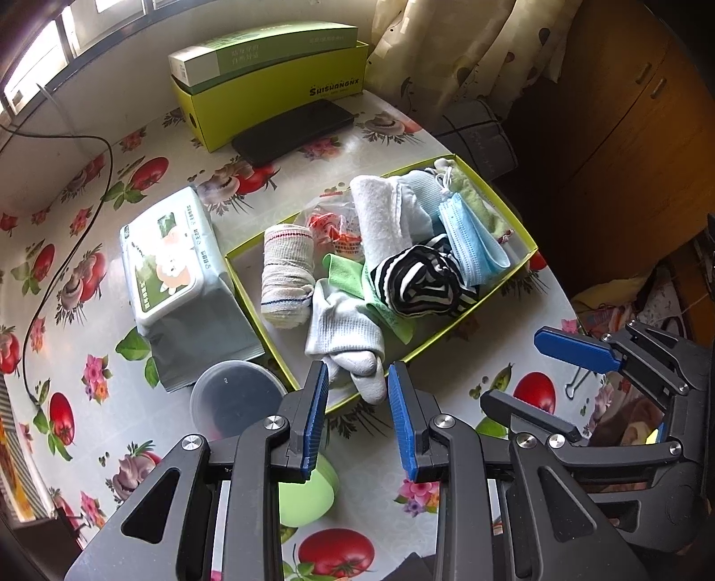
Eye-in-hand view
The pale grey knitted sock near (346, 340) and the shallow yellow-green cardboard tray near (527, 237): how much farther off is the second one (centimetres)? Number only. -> 7.5
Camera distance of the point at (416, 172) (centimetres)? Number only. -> 26.0
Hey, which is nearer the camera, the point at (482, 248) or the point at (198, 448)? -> point at (198, 448)
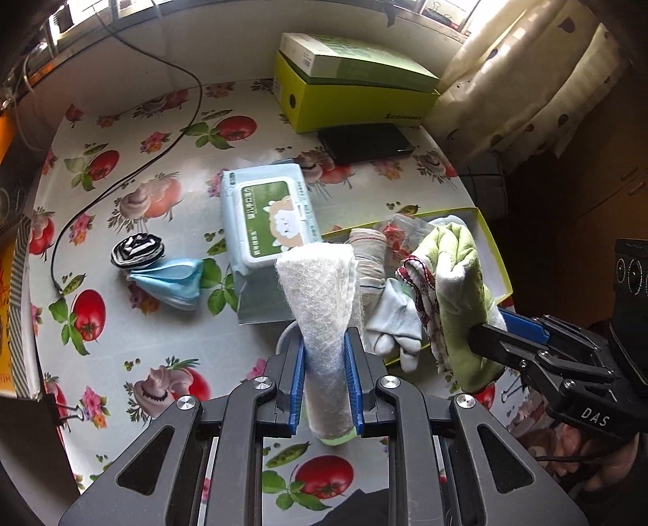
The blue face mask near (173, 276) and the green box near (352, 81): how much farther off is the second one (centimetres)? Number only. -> 5.0
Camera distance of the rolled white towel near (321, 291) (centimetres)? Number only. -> 11.3
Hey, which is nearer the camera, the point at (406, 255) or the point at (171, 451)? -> point at (171, 451)
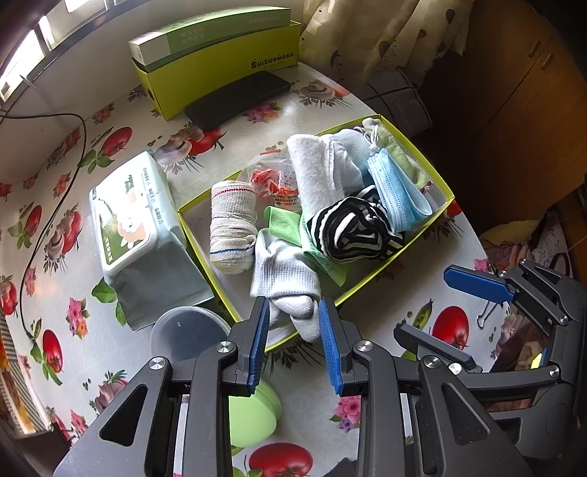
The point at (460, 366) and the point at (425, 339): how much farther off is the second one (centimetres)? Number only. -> 4.2
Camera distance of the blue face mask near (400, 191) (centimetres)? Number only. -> 19.8
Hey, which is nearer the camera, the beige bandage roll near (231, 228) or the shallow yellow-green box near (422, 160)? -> beige bandage roll
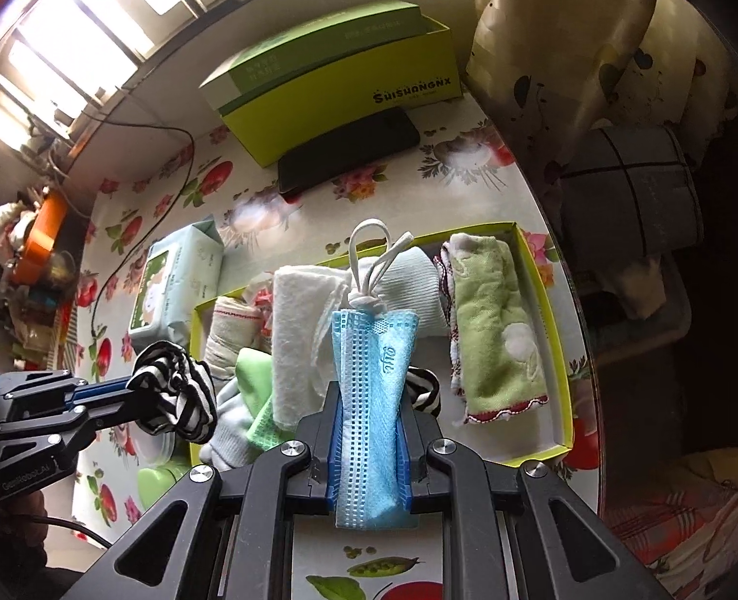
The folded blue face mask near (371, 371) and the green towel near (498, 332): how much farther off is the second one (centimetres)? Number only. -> 4.9
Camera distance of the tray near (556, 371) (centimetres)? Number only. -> 15.3
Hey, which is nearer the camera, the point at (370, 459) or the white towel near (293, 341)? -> point at (370, 459)
